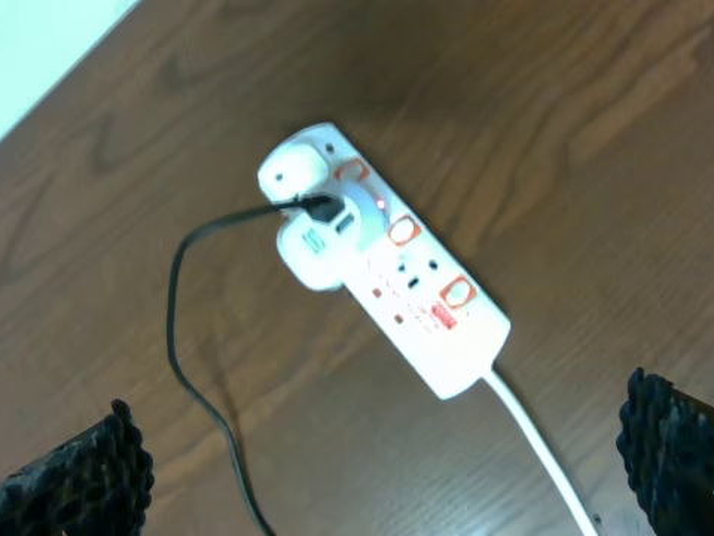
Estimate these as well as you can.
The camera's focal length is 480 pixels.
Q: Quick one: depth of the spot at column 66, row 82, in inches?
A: 17.1 in
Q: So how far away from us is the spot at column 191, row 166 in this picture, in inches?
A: 15.6 in
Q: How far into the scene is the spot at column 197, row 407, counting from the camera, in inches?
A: 14.7 in
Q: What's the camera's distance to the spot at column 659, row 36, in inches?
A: 12.5 in
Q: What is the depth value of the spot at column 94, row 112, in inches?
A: 16.7 in
